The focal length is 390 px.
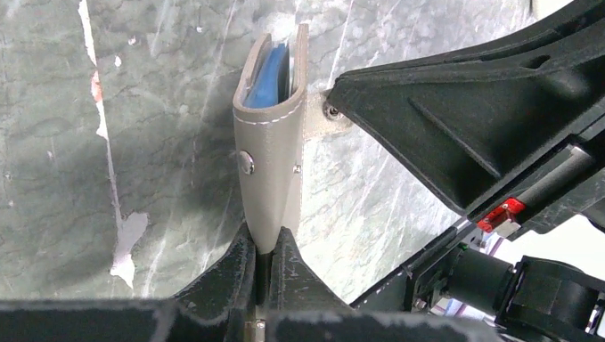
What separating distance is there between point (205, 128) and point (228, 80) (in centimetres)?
2.4

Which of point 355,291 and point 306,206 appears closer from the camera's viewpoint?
point 306,206

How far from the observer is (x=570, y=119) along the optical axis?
0.462ft

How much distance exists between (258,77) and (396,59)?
0.596ft

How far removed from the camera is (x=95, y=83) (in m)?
0.13

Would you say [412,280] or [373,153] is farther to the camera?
[412,280]

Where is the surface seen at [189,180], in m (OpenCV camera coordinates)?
(-0.050, 0.004, 0.168)

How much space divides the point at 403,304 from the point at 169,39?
349mm

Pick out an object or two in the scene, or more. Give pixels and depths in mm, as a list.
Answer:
- grey card holder (269, 155): 99 mm

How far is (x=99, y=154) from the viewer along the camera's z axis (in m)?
0.14

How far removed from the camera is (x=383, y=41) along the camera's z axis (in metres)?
0.26

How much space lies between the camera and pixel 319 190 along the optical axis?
0.24 metres

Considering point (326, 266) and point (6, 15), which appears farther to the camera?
point (326, 266)

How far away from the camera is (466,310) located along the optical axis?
463 mm

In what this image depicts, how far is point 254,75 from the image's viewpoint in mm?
117

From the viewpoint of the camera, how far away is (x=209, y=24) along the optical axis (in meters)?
0.16

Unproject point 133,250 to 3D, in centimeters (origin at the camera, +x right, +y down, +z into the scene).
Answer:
(-7.1, 3.3, 15.6)

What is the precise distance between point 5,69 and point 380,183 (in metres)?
0.24
